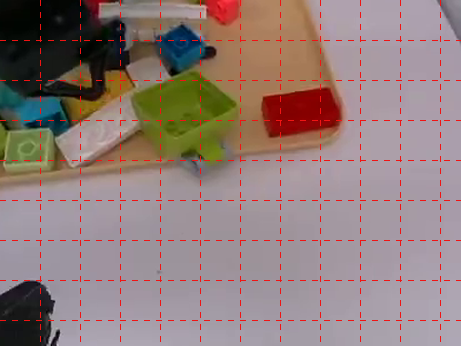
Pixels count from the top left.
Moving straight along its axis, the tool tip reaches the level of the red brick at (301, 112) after thirty centimetres.
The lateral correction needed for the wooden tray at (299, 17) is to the right.
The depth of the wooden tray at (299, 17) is forty-nine centimetres.
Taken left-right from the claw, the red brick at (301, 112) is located three centimetres right.
